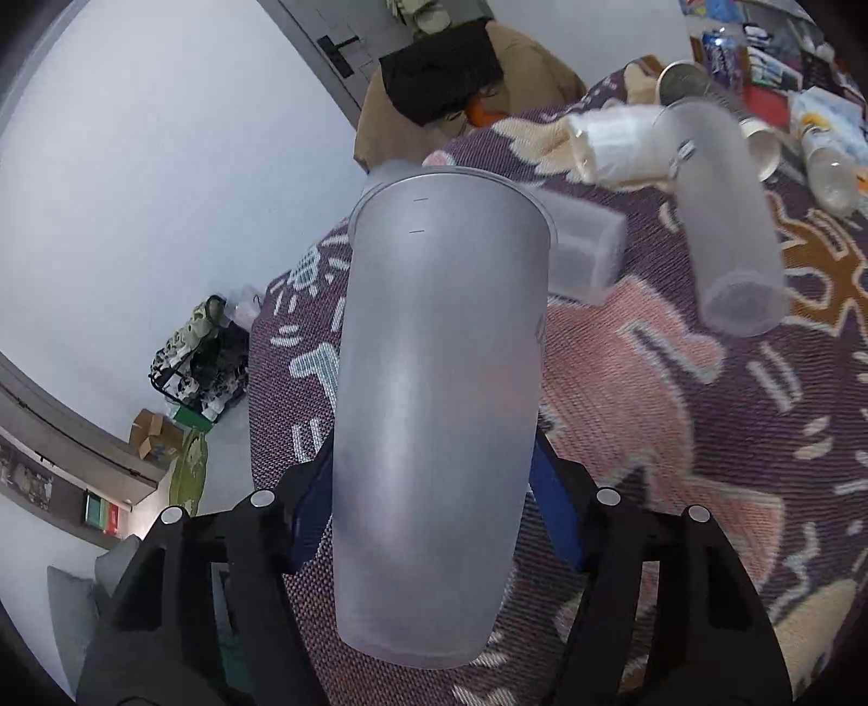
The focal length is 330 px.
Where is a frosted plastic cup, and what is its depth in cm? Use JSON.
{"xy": [439, 391], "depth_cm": 8.6}
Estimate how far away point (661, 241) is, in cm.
18.8
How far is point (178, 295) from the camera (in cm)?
131.6
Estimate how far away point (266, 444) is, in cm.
22.7
